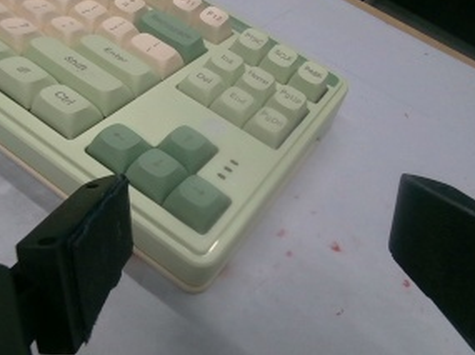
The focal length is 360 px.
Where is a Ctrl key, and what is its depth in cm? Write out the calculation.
Pixel: (62, 107)
Edge pixels: (40, 91), (88, 127)
Span in pixels = √((88 - 40)² + (127 - 91)²) = 60 px
Physical span ≈ 2.3 cm
Depth = focal length · physical span / span in pixels = 360 · 2.3 / 60 = 13.8 cm
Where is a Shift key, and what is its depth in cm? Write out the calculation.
Pixel: (70, 67)
Edge pixels: (33, 39), (122, 105)
Span in pixels = √((122 - 33)² + (105 - 39)²) = 111 px
Physical span ≈ 5.1 cm
Depth = focal length · physical span / span in pixels = 360 · 5.1 / 111 = 16.5 cm
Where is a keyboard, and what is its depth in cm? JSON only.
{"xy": [112, 79], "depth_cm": 15.8}
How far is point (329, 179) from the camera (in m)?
0.205
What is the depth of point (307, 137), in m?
0.177
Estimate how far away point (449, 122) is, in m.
0.288
